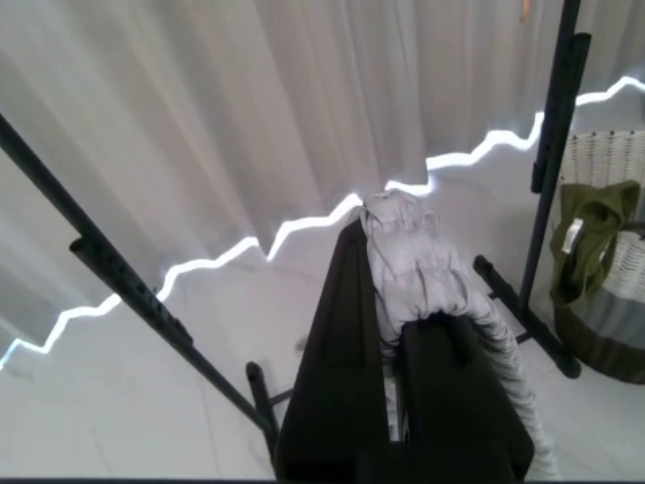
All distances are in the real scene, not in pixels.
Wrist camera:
How far is point x=446, y=206 to point x=110, y=346?
118 centimeters.
From where the camera is, is point x=110, y=346 the more distant one compared to point x=152, y=455? Yes or no?
Yes.
How far is point x=386, y=43 to point x=520, y=118?
66 centimeters.
What depth does the camera see point x=386, y=43 at?
123 centimeters.
Are the camera and point x=446, y=206 less than 270 centimeters apart? Yes or no?
Yes.
Depth estimate for point x=238, y=196, please.
135 centimeters.
